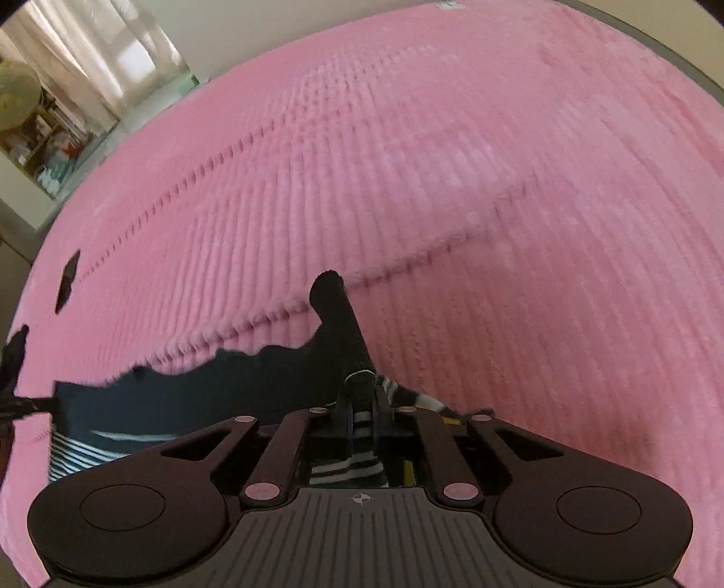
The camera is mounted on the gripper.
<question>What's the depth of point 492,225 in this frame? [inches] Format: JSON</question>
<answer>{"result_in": 7.7}</answer>
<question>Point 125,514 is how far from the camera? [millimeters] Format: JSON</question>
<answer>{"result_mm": 40}</answer>
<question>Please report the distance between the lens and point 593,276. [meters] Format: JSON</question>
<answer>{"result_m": 0.159}</answer>
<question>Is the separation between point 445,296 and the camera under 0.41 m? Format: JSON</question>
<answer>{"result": true}</answer>
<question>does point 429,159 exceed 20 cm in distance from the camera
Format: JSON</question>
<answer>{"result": true}</answer>
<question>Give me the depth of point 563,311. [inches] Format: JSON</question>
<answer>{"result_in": 6.2}</answer>
